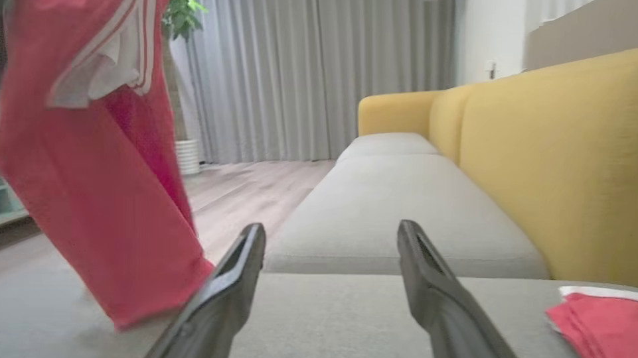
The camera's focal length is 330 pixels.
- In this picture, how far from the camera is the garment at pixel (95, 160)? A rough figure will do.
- 0.31 m
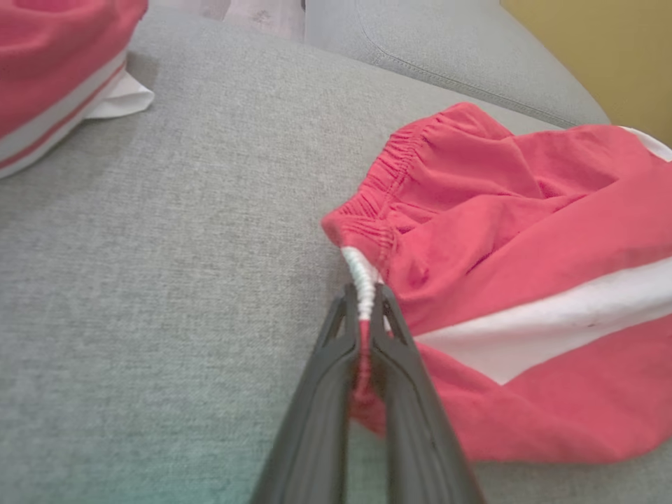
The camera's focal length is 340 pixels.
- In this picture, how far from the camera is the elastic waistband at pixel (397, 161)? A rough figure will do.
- 0.17 m
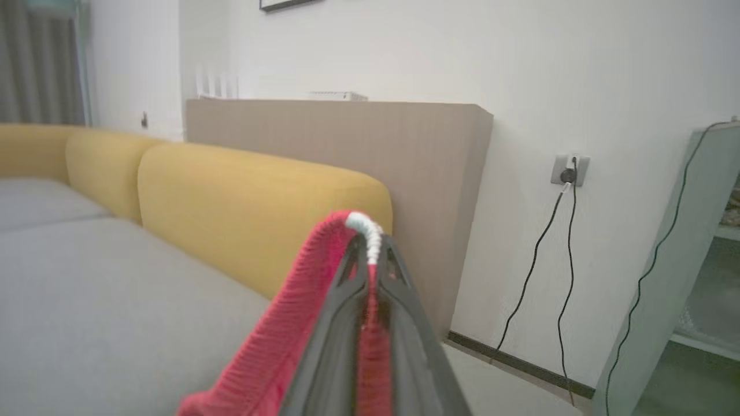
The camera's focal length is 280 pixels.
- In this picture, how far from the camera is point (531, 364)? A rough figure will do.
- 1.04 m
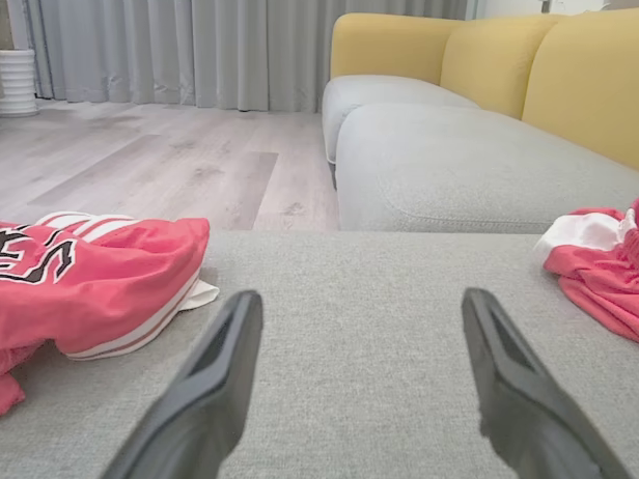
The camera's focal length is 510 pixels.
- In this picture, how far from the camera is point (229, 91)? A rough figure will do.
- 3.70 m
